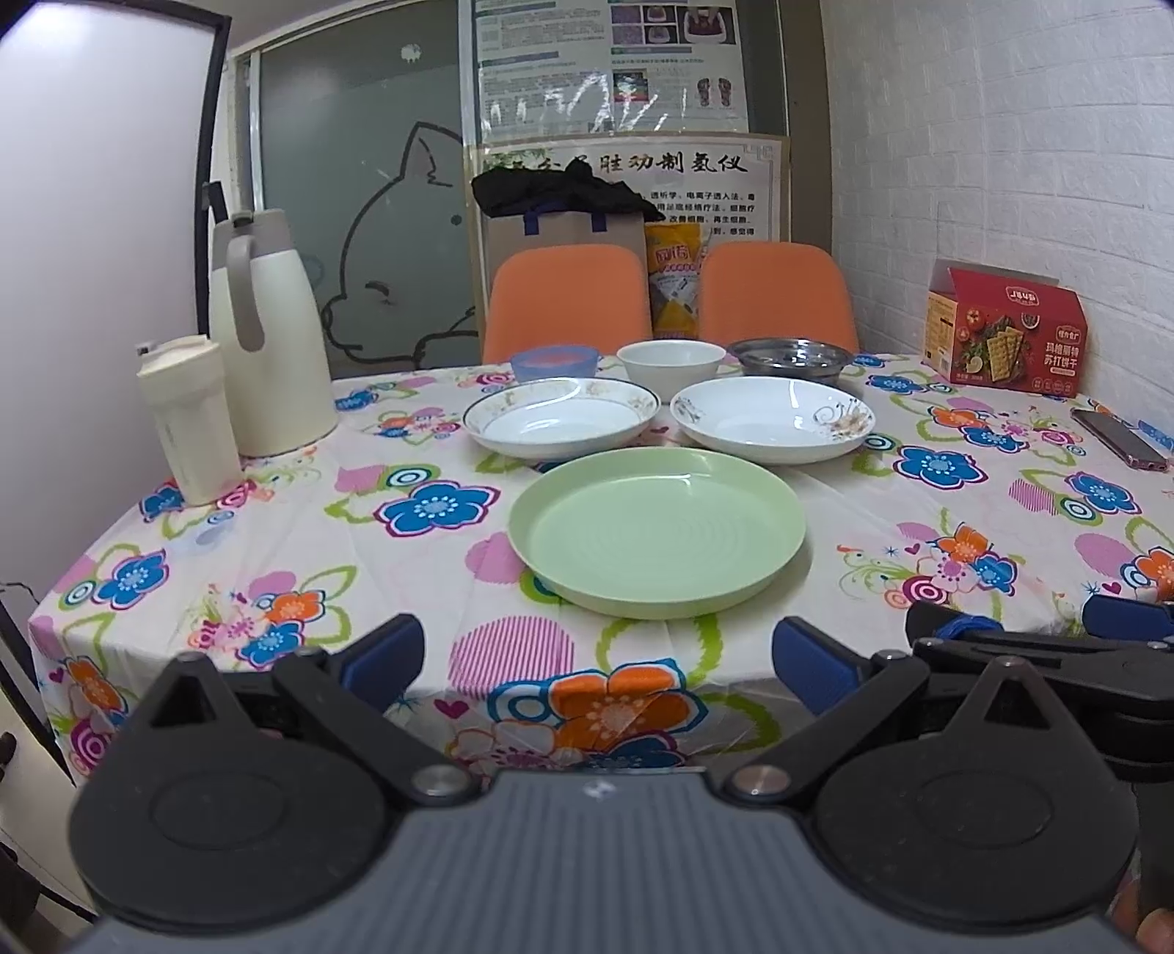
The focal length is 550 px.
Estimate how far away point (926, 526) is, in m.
0.339
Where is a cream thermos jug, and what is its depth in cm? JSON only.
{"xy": [268, 335], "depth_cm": 47.0}
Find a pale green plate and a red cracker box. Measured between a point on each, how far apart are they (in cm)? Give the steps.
Pale green plate: at (656, 531), depth ≈ 35.6 cm
Red cracker box: at (1001, 330), depth ≈ 58.0 cm
Difference across the image ≈ 56.2 cm
Depth difference = 58.0 − 35.6 = 22.4 cm
Total distance = √(difference across the image² + depth difference²) = √(56.2² + 22.4²) = 60.5 cm
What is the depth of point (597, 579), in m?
0.312
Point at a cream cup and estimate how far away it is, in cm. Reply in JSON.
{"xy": [189, 418], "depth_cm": 38.6}
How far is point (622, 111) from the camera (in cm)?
136.5
